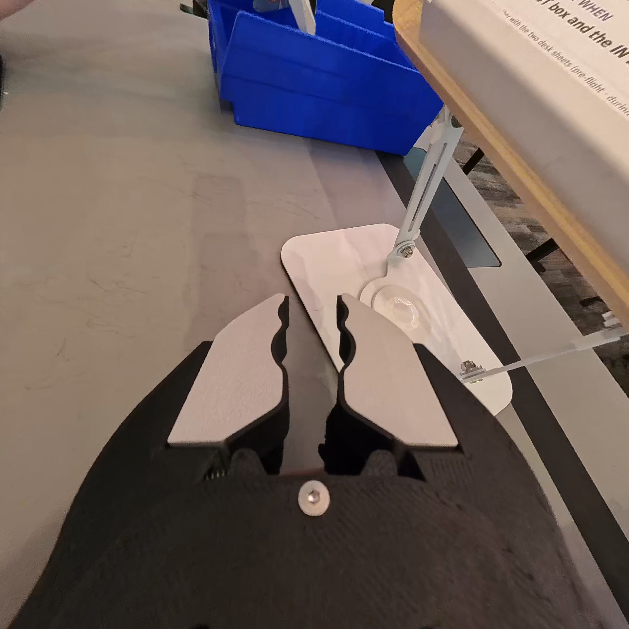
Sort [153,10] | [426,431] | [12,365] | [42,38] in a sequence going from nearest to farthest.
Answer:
[426,431]
[12,365]
[42,38]
[153,10]

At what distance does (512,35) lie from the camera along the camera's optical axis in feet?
0.327

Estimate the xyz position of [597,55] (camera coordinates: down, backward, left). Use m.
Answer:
(-0.098, -0.100, -0.107)

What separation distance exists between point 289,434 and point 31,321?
17.7 cm

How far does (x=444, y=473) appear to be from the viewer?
0.057 meters

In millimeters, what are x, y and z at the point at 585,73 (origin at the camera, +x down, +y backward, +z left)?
(-91, -100, -103)

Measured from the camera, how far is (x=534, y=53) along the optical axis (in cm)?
9.4

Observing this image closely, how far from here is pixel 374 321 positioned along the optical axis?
107 millimetres

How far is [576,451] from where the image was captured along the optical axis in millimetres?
246

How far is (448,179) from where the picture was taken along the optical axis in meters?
0.435

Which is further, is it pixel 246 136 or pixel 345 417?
pixel 246 136

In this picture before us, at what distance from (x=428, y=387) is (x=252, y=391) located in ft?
0.169

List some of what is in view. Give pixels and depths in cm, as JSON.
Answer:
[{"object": "printed sheet", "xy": [544, 102], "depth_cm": 9.0}, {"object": "blue boxes", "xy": [316, 85], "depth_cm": 30.1}, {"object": "grey table", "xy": [119, 221], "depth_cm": 21.5}]

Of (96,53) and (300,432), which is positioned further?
(96,53)

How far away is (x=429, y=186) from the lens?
0.686ft

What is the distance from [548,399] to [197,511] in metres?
0.342

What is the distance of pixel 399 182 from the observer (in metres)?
0.381

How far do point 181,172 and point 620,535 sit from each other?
0.505m
